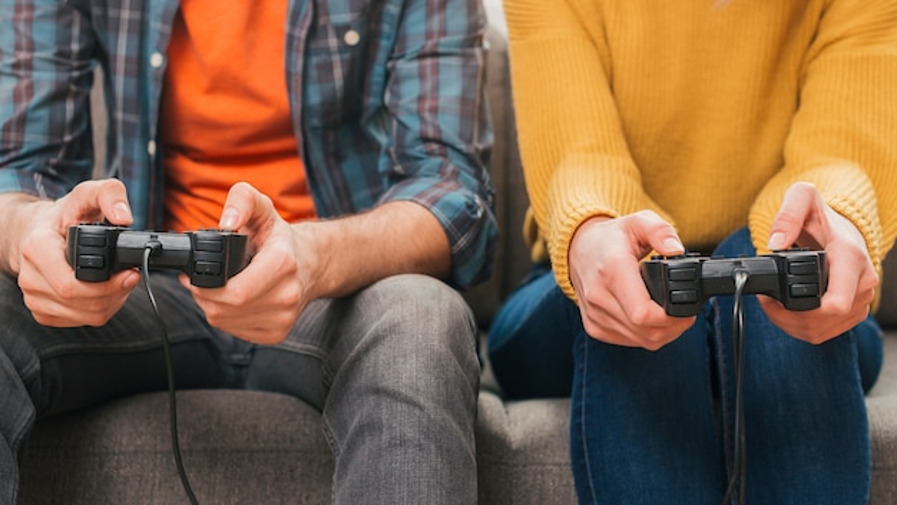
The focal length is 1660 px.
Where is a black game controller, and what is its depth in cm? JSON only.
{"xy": [720, 279], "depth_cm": 137.8}
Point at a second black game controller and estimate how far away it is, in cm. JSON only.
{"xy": [164, 253], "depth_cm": 142.1}
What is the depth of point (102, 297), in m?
1.467
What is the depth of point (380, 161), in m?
1.883
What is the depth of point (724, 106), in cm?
178.2
